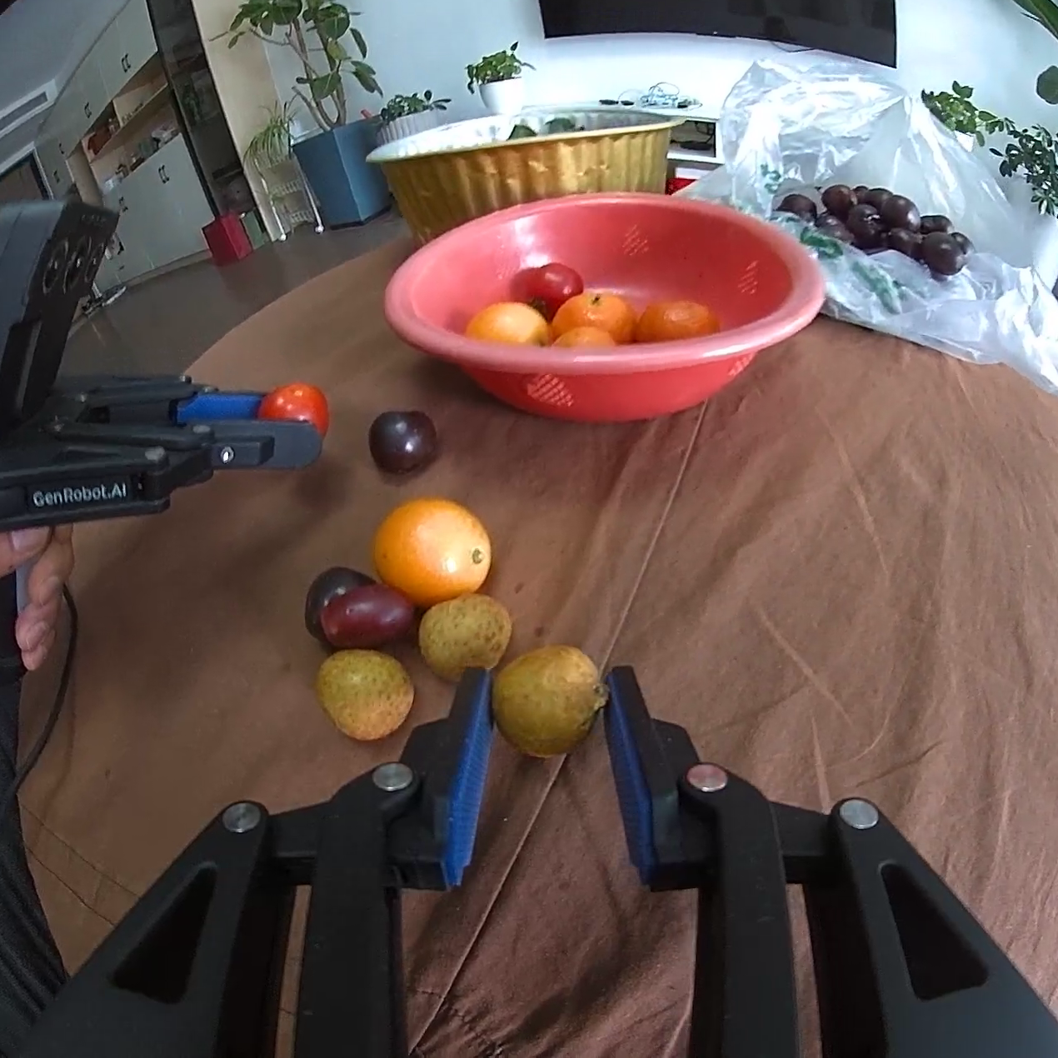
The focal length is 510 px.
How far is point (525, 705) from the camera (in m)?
0.110
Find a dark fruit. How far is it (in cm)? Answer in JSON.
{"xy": [403, 439], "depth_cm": 19.8}
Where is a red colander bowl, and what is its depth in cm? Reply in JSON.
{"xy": [649, 247], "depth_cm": 25.8}
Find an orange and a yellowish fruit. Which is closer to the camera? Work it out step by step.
Orange: pixel (431, 548), depth ≈ 14.7 cm
Yellowish fruit: pixel (551, 691), depth ≈ 11.0 cm
Depths: 11.0 < 14.7
Closer to the camera: yellowish fruit
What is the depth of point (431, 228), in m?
0.313
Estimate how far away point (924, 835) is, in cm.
10.2
